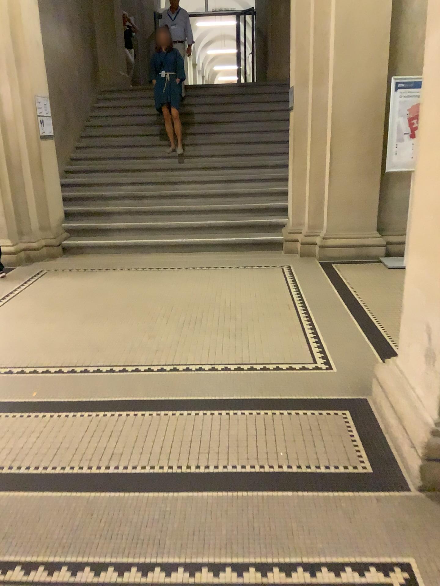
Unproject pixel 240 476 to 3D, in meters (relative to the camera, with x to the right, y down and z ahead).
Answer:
(0.09, 0.79, 2.05)

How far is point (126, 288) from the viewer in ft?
15.1

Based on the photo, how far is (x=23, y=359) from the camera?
3.22m

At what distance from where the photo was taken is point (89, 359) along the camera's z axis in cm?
319

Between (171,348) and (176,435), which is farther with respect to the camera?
(171,348)

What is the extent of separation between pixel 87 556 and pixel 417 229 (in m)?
1.80

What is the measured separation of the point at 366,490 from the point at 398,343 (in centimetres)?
75

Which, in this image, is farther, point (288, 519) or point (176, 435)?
point (176, 435)

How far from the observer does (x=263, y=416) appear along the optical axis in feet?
8.11

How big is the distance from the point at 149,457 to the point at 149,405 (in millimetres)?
455

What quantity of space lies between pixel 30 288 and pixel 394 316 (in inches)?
130

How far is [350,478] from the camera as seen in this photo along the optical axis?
201cm

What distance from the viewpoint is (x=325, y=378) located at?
9.28 feet

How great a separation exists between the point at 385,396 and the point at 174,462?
1067mm

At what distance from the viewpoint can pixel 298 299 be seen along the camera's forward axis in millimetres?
4137

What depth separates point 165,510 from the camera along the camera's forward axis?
1.89 m

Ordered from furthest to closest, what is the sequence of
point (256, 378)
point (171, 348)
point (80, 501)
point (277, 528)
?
1. point (171, 348)
2. point (256, 378)
3. point (80, 501)
4. point (277, 528)

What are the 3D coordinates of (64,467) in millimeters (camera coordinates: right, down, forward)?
(-676, 789, 2139)

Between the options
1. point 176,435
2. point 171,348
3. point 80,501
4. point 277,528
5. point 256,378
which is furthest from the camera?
point 171,348

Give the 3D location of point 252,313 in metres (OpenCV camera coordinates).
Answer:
(0.26, 0.21, 3.87)

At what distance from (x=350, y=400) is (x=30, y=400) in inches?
68.3

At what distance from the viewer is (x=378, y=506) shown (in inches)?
73.4

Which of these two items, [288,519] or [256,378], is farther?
[256,378]
